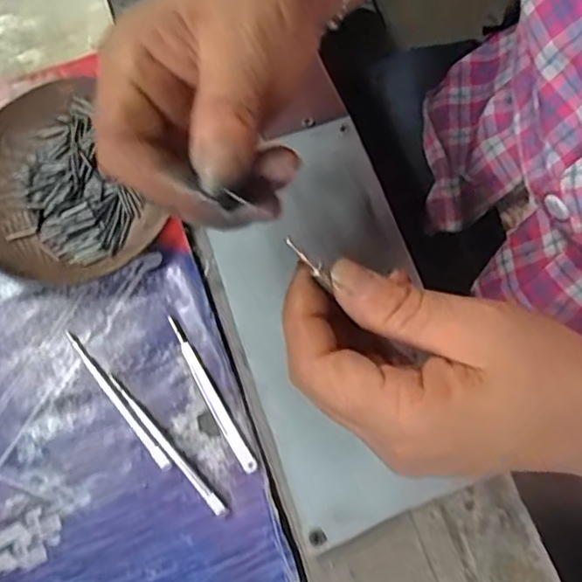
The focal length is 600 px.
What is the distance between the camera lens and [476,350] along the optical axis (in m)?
0.198

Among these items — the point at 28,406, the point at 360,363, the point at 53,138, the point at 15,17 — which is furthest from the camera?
the point at 15,17

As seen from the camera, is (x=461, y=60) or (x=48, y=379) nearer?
(x=48, y=379)

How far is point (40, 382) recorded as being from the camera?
0.979 ft

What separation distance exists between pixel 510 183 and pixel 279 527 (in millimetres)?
234

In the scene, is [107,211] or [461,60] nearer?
[107,211]

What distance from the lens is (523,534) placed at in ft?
0.888

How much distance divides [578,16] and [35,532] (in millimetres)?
335

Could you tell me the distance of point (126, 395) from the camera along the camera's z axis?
0.294m

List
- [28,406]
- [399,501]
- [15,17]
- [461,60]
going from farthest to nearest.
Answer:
1. [461,60]
2. [15,17]
3. [28,406]
4. [399,501]

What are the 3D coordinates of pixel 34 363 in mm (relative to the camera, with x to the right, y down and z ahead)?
(-129, 36, 302)

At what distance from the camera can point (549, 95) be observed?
0.284m

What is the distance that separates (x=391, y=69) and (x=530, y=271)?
21.5 centimetres

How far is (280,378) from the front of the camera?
0.290m

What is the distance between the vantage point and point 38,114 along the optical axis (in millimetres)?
332

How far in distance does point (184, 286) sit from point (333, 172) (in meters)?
0.098

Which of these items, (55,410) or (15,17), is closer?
(55,410)

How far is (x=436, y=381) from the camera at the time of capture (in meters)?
0.198

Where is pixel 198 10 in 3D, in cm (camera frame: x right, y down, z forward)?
(-3.2, -9.8, 21.1)

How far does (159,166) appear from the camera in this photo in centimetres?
20.7

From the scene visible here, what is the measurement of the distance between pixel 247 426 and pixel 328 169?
140 mm

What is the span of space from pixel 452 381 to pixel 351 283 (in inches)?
1.93

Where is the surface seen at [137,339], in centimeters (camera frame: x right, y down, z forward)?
(-7.7, 2.4, 30.4)
